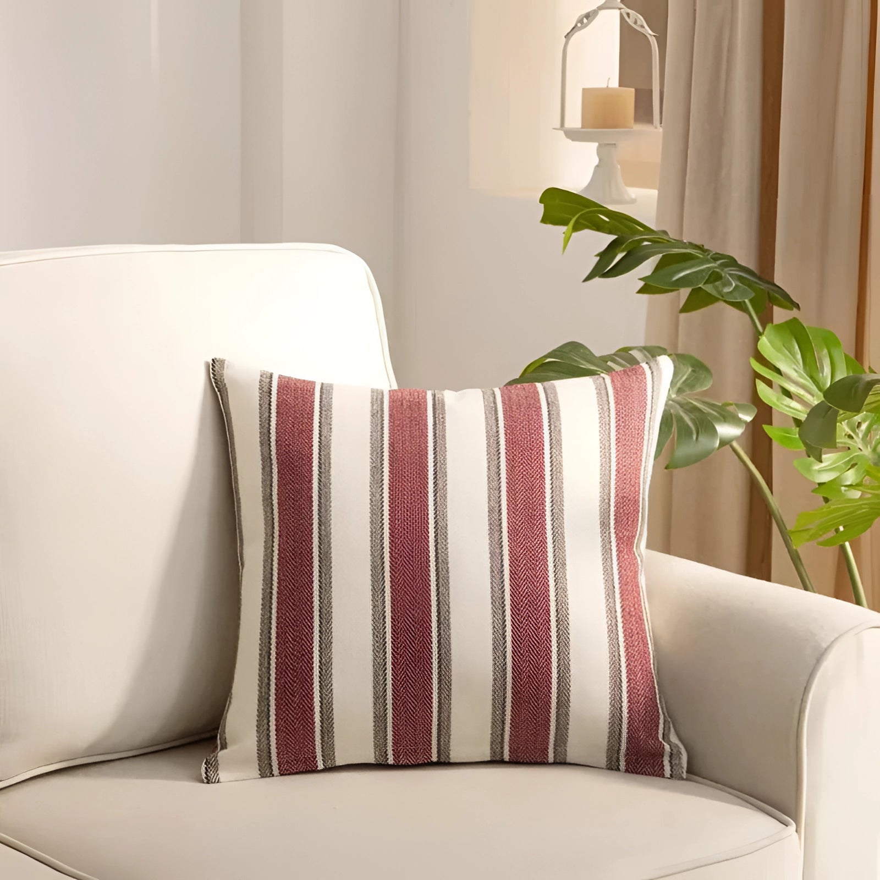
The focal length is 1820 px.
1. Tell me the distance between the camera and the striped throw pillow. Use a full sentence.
From the lens, the striped throw pillow is about 1.57 m away.
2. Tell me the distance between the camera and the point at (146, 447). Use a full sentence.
From the lens, the point at (146, 447) is about 1.62 m away.
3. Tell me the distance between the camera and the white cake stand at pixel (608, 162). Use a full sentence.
From the lens, the white cake stand at pixel (608, 162) is about 2.66 m away.
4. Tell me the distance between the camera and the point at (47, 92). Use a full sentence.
From the lens, the point at (47, 92) is about 3.20 m away.
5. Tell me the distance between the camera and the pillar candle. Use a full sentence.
From the lens, the pillar candle is about 2.62 m away.
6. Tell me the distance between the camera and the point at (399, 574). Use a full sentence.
From the lens, the point at (399, 574) is about 1.56 m away.
